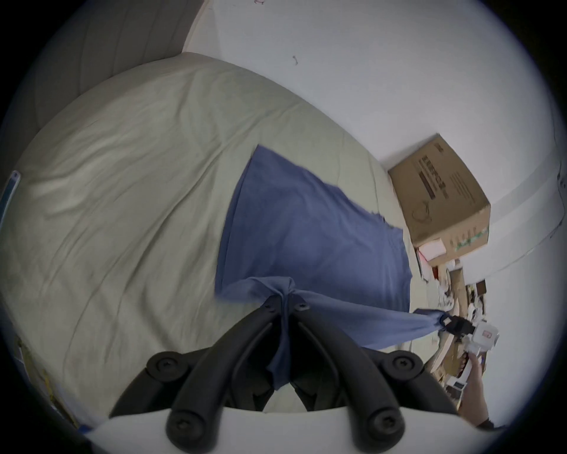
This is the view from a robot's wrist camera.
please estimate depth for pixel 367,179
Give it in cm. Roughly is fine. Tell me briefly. Pixel 367,179 lies at roughly 65 cm from the camera.
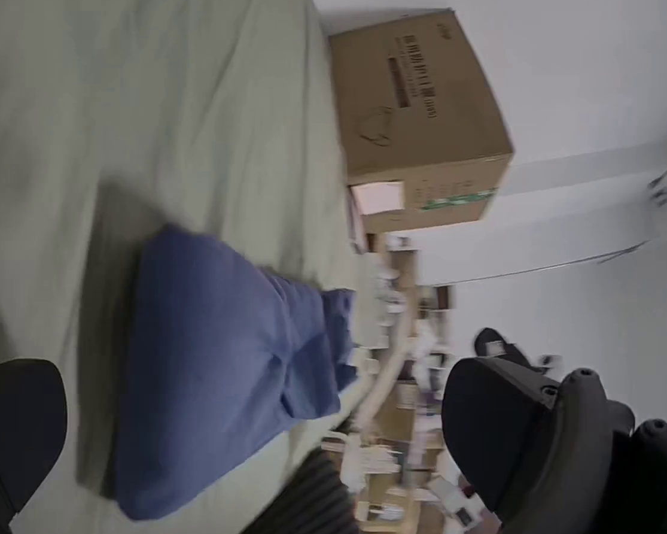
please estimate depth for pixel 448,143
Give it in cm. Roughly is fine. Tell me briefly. Pixel 448,143 lies at roughly 89 cm from the camera.
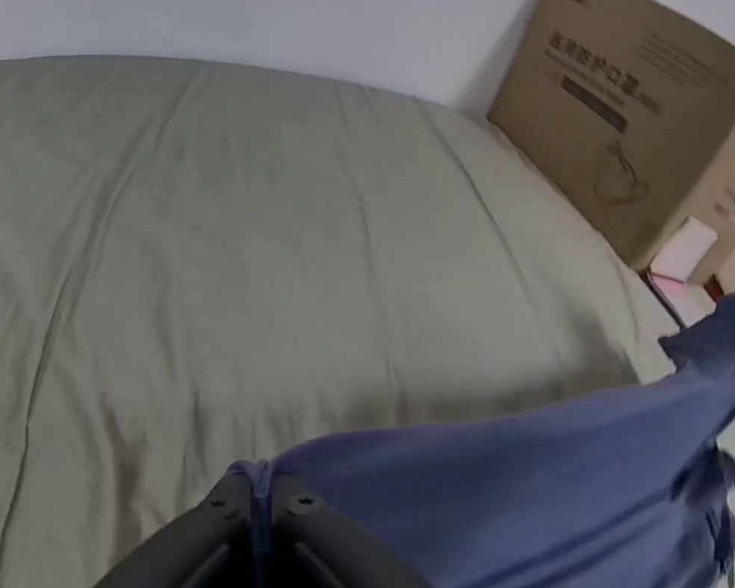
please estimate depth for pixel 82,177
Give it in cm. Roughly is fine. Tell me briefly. Pixel 82,177 lies at roughly 37 cm from the camera.
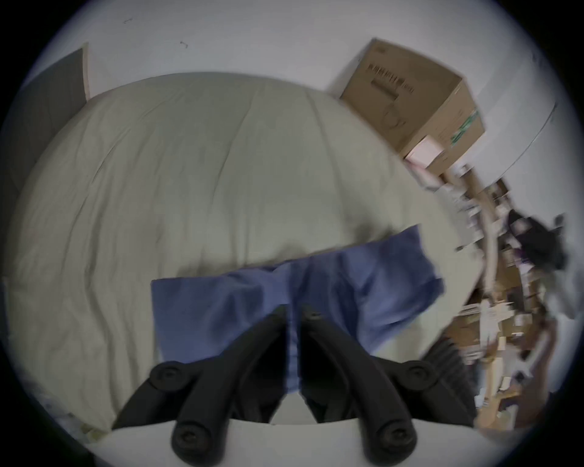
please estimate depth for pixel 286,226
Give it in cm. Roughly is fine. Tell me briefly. Pixel 286,226 lies at roughly 24 cm from the camera.
